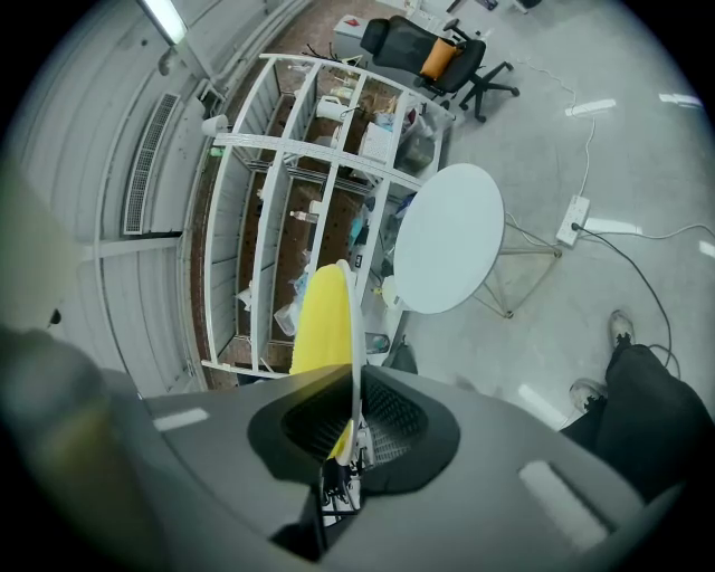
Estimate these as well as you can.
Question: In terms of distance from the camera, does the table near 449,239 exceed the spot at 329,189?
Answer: No.

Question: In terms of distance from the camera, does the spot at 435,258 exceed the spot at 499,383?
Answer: No.

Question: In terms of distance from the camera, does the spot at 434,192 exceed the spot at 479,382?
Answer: No.

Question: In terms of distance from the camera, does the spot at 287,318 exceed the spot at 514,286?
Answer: Yes.

